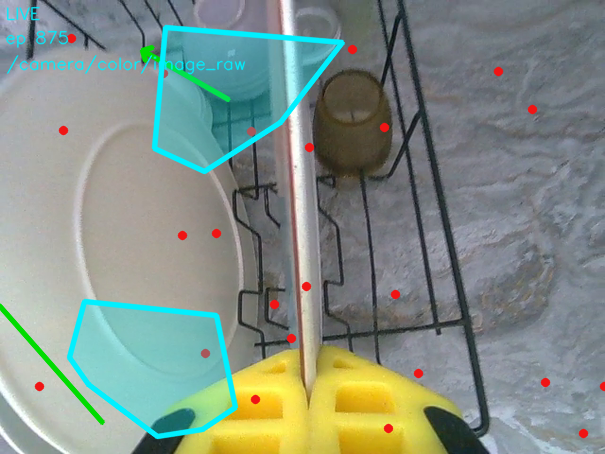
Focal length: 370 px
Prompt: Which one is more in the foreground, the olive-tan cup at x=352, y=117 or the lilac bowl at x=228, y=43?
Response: The olive-tan cup

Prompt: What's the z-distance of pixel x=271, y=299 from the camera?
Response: 359 mm

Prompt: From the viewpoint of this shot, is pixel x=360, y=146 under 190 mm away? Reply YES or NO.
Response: NO

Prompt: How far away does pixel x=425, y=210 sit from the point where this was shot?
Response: 351 mm

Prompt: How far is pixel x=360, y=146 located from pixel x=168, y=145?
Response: 143 mm

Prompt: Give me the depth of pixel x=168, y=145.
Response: 255 mm

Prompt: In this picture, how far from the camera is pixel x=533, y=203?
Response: 334 mm

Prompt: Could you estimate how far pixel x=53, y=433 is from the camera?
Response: 145 mm

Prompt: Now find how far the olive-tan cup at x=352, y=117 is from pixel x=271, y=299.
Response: 185 mm

